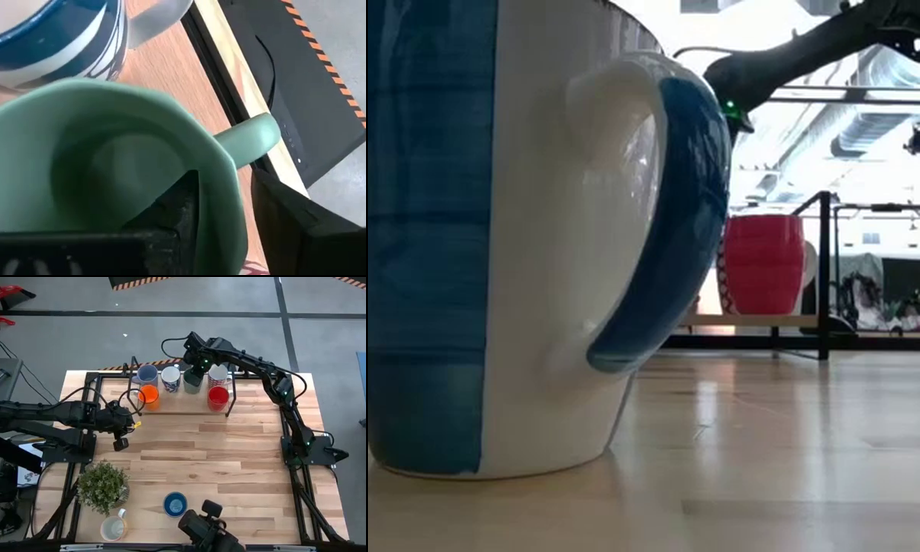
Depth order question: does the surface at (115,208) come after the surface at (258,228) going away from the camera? yes
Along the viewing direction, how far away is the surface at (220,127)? roughly 17.3 centimeters
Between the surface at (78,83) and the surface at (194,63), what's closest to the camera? the surface at (78,83)
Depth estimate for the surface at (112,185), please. roughly 13.2 centimeters
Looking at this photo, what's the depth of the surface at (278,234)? roughly 7.4 centimeters
